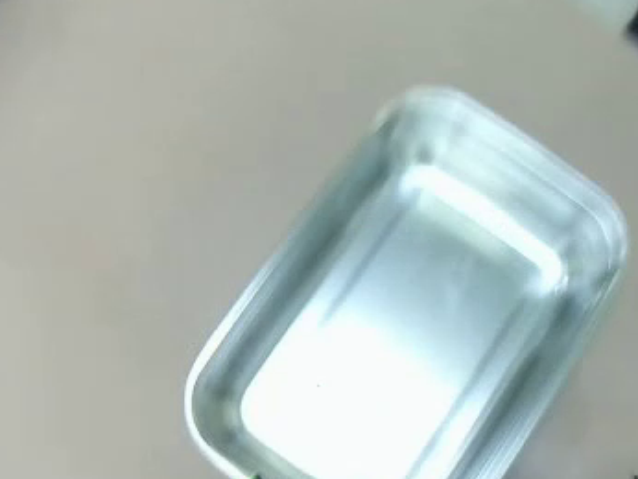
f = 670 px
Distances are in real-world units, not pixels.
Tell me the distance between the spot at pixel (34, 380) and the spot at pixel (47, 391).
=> 0.9 cm.
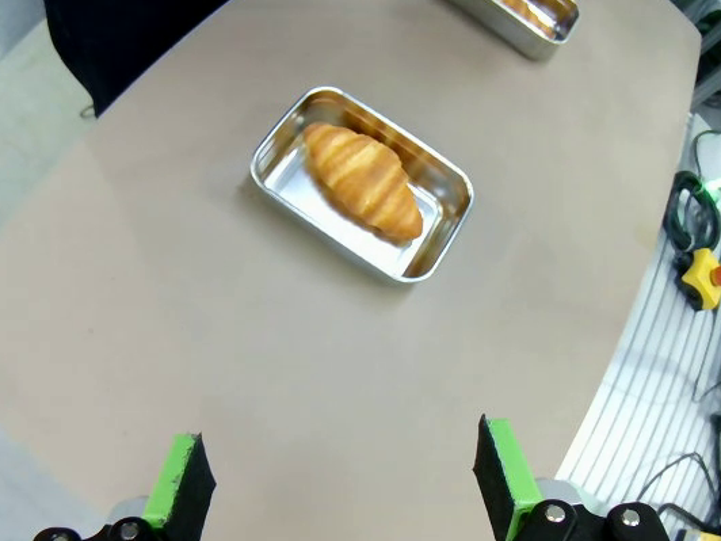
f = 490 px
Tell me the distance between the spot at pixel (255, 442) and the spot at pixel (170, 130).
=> 31.1 cm.
